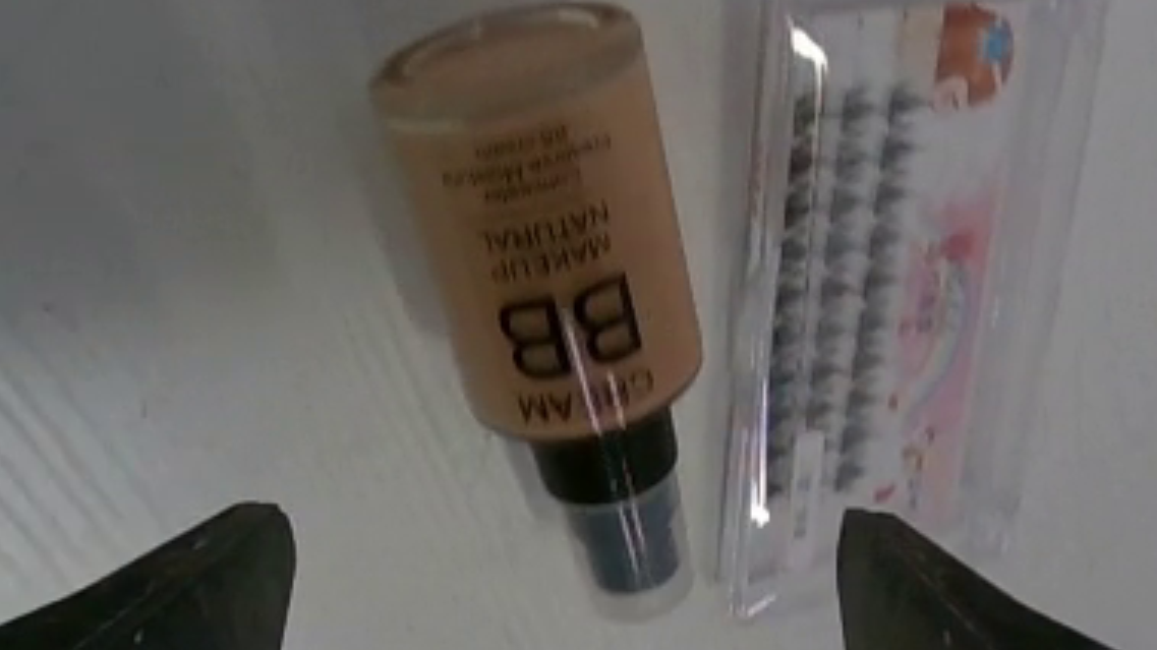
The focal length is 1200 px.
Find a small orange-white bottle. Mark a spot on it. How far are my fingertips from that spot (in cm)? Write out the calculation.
Where the fingertips would meet: pixel (557, 528), depth ≈ 14.9 cm
Small orange-white bottle: pixel (547, 245), depth ≈ 15.3 cm
Forward = object depth - fingertip depth = 15.3 - 14.9 = 0.4 cm
Right of the fingertips ≈ -0.1 cm
Down from the fingertips ≈ -3.6 cm
Total distance = √(forward² + right² + down²) = √(0.4² + (-0.1)² + (-3.6)²) = 3.6 cm
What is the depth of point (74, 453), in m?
0.178
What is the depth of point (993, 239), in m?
0.226
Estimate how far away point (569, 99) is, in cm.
14.7
